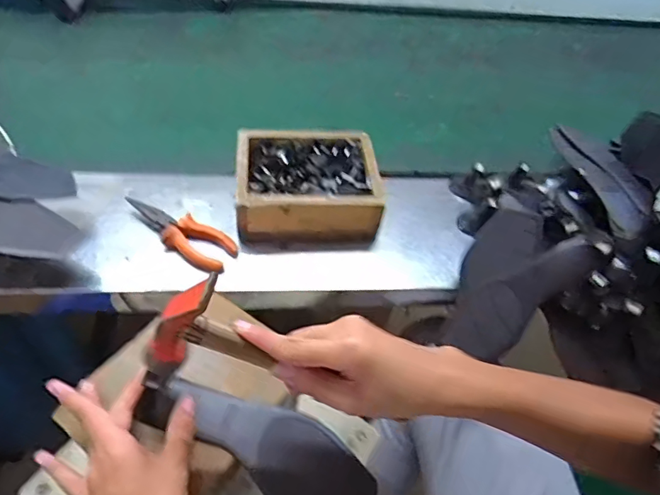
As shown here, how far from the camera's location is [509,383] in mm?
393

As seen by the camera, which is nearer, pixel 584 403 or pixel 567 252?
pixel 584 403

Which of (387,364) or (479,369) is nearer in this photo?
(387,364)

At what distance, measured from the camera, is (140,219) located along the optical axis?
2.013 feet

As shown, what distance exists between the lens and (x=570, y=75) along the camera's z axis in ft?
3.738

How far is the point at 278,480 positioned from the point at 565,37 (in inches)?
44.24

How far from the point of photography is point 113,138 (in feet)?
2.771

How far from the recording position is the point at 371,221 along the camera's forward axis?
0.597 m

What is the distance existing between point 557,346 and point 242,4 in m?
0.922

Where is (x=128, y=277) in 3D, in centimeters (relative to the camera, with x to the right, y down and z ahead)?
(-23.7, 3.5, 56.9)

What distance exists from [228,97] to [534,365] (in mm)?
661

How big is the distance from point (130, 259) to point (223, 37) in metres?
0.593

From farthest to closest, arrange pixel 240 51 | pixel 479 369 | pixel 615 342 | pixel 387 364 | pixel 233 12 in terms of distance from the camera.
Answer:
pixel 233 12
pixel 240 51
pixel 615 342
pixel 479 369
pixel 387 364

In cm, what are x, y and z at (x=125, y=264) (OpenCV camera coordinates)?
(-24.5, 2.0, 58.0)

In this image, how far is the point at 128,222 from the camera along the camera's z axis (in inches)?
24.08

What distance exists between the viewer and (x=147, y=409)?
17.15 inches

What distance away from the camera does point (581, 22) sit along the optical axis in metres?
1.141

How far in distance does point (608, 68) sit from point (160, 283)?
3.723 ft

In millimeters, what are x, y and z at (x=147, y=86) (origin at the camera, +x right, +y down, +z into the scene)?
(-319, -280, 846)

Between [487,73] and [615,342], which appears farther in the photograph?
[487,73]

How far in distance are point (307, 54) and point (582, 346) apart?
66.0 cm

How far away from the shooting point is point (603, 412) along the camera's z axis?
0.395 metres

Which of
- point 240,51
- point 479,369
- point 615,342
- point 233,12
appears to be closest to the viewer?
point 479,369
